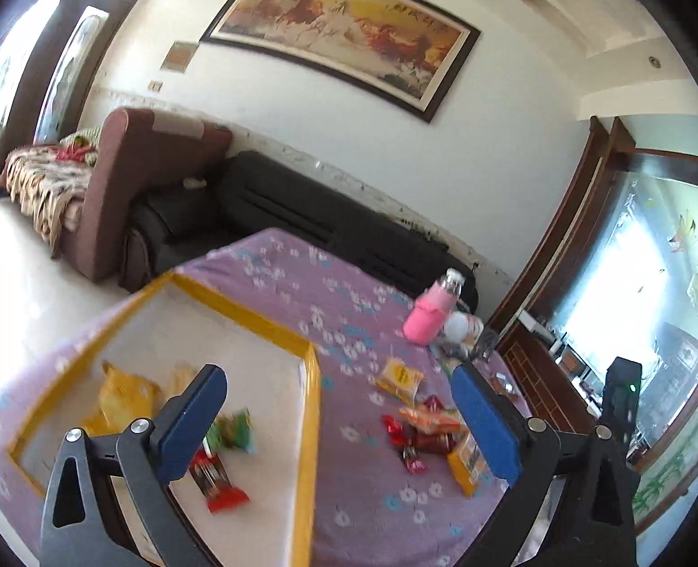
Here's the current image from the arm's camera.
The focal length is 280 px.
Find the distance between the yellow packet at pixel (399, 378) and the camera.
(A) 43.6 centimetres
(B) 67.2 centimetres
(A) 43.6 centimetres
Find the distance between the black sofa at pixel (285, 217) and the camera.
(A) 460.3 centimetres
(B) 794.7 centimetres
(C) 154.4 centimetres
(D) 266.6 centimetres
(C) 154.4 centimetres
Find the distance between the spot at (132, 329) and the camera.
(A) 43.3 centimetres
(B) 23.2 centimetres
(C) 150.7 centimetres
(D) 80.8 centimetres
(B) 23.2 centimetres
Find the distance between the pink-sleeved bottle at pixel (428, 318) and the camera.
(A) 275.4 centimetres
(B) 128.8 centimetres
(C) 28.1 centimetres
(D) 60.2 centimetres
(D) 60.2 centimetres
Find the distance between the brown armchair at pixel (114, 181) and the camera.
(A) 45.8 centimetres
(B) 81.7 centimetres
(B) 81.7 centimetres
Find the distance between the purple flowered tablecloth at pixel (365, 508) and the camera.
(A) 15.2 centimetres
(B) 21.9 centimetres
(B) 21.9 centimetres
